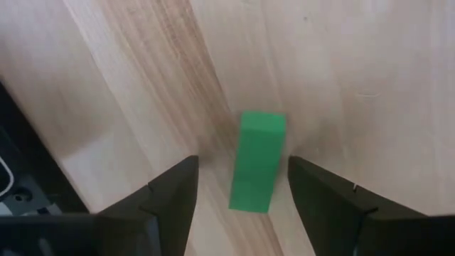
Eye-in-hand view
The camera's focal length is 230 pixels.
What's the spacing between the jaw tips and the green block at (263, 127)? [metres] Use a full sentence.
The green block at (263, 127) lies roughly 0.03 m from the fingertips.

